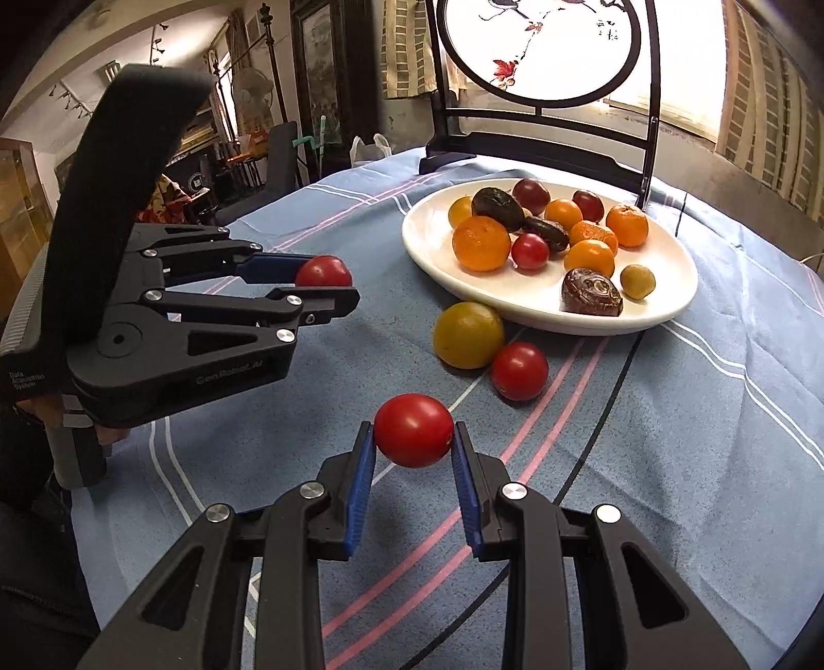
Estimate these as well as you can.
> What distance is there between the yellow-green fruit at 467,336 and the small red tomato at 413,426?
2.7 in.
> open gripper how much for the yellow-green fruit at 467,336?
1.5 in.
> I'd like to know the width of the small red tomato at 413,426.
1.1 in.
> In this picture, how far from the camera is the small red tomato at 413,426?
4.3 in.
